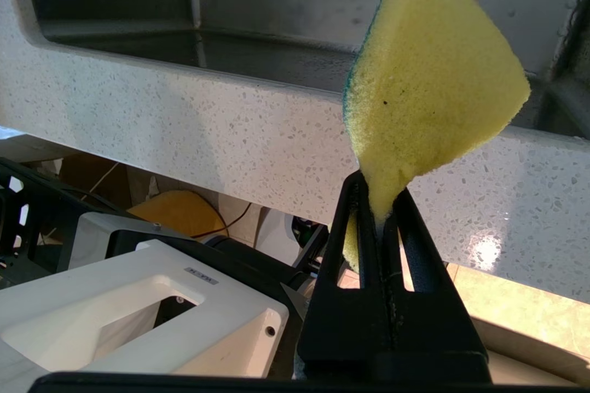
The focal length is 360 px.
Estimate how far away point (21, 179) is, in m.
0.487
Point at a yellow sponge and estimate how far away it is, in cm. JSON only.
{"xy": [437, 92], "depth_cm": 10.0}
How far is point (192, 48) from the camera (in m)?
0.391
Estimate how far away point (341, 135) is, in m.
0.263
